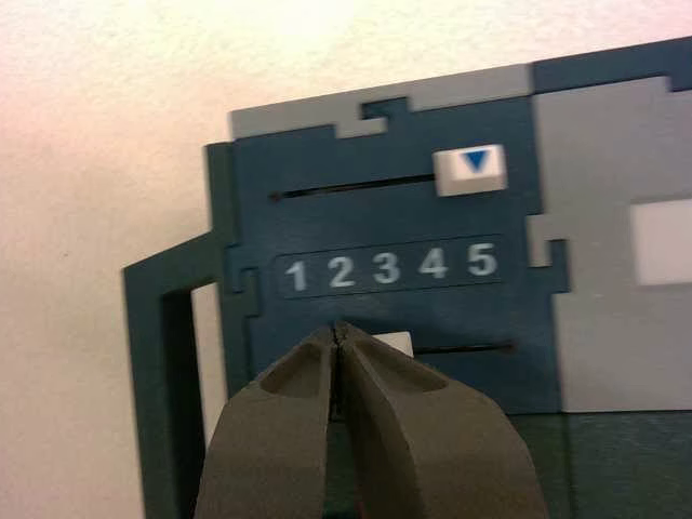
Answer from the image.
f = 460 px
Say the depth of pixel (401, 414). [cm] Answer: 8.1
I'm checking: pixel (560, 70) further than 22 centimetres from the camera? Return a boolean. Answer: false
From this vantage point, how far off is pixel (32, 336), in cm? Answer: 26.0
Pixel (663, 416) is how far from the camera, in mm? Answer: 143
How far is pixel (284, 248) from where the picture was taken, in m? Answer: 0.155
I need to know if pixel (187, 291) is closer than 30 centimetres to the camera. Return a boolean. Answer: true
